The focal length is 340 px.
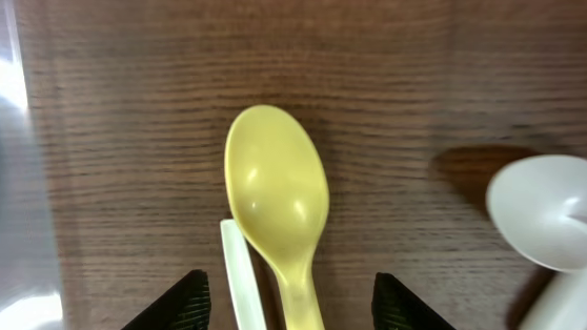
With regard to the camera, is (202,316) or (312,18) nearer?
(202,316)

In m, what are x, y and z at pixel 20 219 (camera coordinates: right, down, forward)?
(-0.100, 0.020, 0.123)

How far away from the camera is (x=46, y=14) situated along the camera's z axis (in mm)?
109

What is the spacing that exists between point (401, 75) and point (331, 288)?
0.08m

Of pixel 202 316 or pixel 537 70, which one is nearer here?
pixel 202 316

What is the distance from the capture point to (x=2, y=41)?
110 mm

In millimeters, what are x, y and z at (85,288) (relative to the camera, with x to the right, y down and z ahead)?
(-80, 47, 129)

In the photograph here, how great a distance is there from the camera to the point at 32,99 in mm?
114

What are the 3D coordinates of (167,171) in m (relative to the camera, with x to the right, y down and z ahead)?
(-0.044, 0.002, 0.120)

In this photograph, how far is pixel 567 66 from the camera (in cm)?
11.5

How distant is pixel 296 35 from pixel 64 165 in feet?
0.30

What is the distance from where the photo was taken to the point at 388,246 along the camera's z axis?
127mm

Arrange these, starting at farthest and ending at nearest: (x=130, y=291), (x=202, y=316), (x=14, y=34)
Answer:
(x=130, y=291) → (x=14, y=34) → (x=202, y=316)

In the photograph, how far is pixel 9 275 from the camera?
128 millimetres

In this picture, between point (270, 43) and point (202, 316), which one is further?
point (270, 43)

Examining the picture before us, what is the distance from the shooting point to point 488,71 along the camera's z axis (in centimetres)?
11.5

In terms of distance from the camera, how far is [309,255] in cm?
11.5

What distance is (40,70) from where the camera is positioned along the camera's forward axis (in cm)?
11.2

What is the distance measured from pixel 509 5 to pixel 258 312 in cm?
13.9

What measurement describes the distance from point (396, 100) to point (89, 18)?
0.343 feet

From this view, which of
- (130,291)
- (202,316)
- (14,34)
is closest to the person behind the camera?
(202,316)

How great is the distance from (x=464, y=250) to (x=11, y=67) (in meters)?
0.17

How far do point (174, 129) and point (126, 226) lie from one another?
41 millimetres
